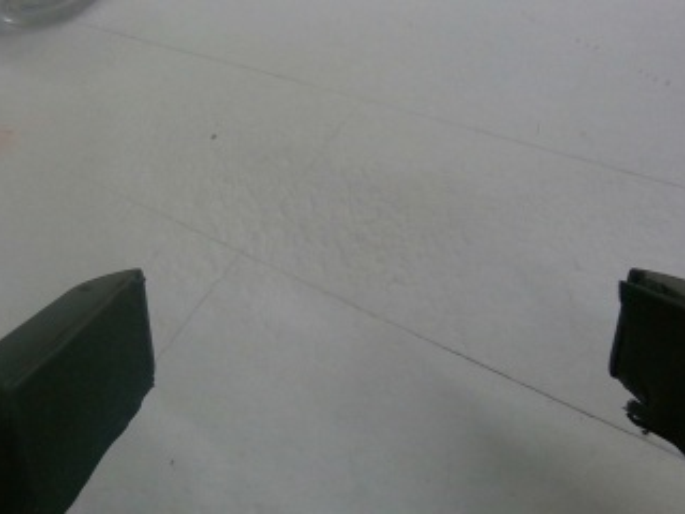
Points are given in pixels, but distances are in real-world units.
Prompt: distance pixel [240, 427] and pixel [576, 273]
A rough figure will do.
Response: 0.12 m

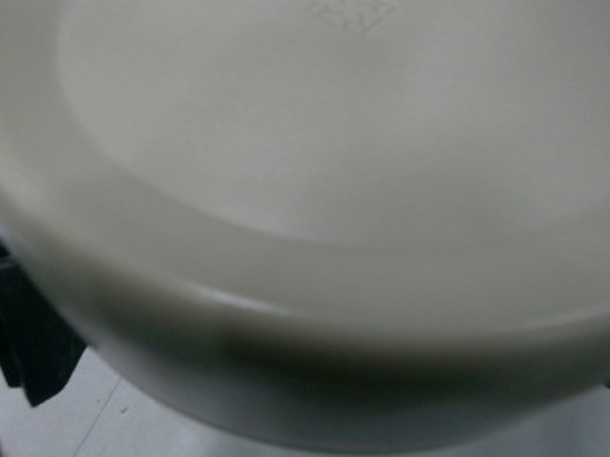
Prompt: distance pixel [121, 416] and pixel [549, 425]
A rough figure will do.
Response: 0.17 m

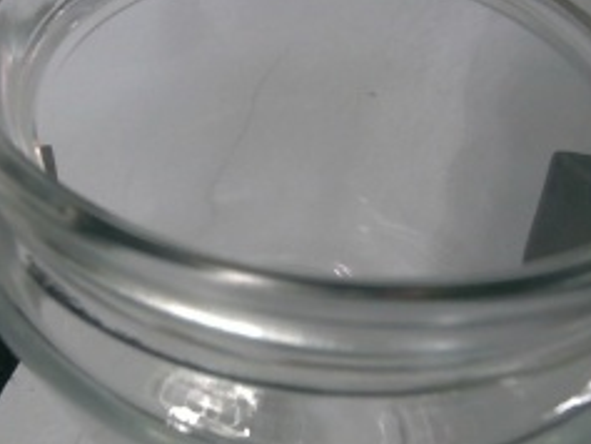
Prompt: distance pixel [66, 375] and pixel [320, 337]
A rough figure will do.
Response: 0.03 m

